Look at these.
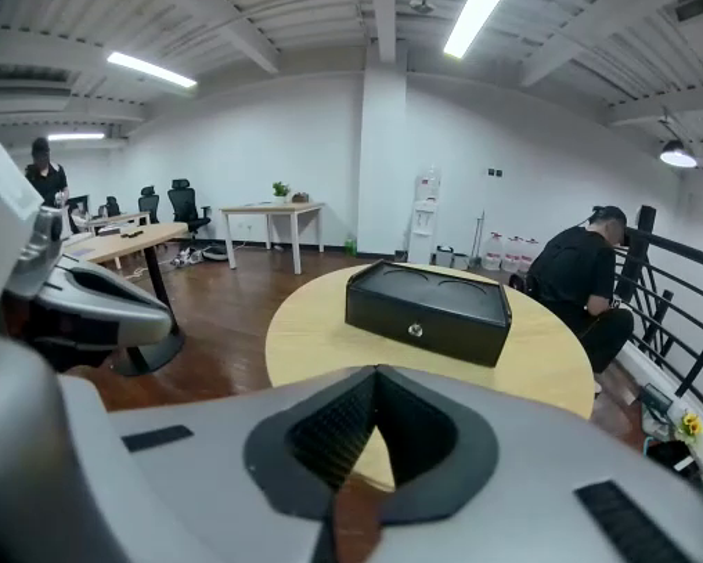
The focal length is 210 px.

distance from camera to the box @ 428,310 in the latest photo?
Roughly 0.27 meters.
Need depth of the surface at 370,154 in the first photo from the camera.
It's about 2.33 meters away.
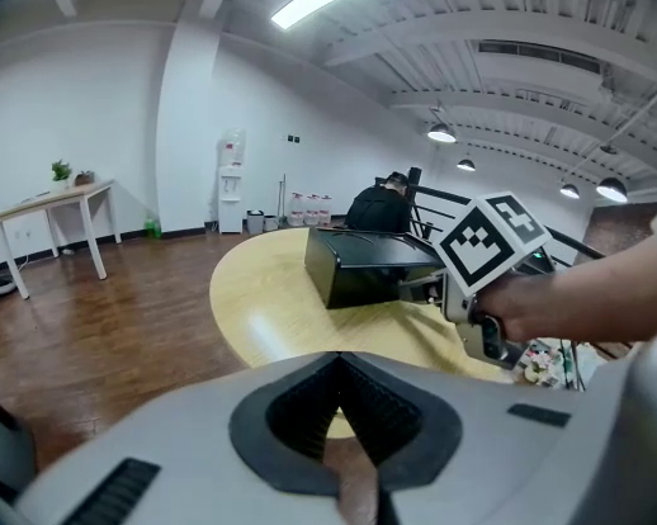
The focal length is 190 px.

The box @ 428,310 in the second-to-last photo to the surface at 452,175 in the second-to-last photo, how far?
Around 2.81 meters, point to point.
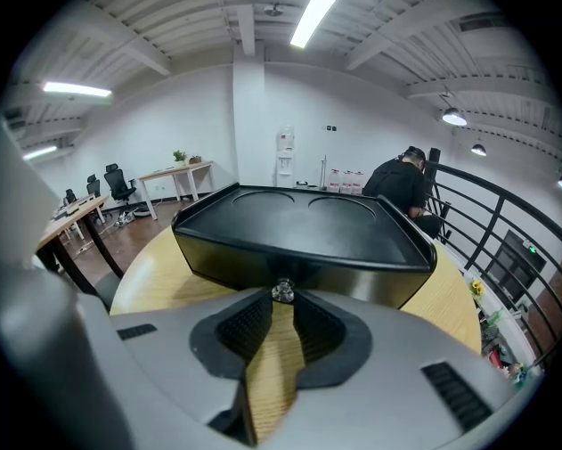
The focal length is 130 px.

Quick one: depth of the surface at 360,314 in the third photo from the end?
It's 0.33 meters away.
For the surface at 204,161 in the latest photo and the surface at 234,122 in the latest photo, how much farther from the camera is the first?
Approximately 0.40 meters.
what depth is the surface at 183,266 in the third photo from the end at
The depth is 2.53 meters.
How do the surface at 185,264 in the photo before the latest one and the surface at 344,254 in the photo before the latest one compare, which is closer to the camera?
The surface at 344,254 in the photo before the latest one is the nearer one.
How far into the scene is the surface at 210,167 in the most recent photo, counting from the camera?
Approximately 2.38 meters.
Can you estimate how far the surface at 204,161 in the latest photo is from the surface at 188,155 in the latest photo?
Looks like 0.37 meters.
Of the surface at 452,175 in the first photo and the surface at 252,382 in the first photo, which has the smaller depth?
The surface at 252,382 in the first photo is closest.
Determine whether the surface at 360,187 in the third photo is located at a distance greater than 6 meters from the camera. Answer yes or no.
no
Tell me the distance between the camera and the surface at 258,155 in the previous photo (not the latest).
Maybe 2.37 meters.
